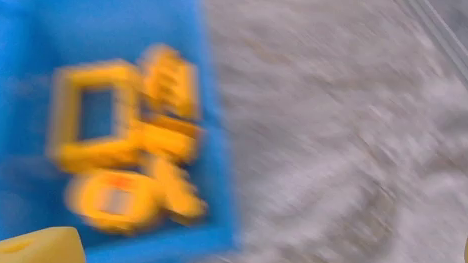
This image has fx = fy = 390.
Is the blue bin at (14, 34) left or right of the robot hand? left
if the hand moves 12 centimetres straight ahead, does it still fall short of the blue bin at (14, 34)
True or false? true
